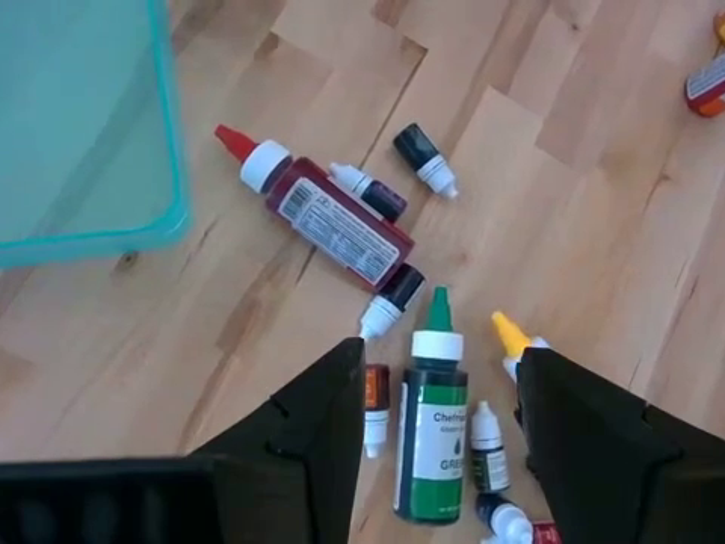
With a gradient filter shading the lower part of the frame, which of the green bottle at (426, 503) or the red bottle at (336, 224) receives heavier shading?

the green bottle

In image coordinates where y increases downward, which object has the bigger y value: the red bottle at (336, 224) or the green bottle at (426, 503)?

the green bottle

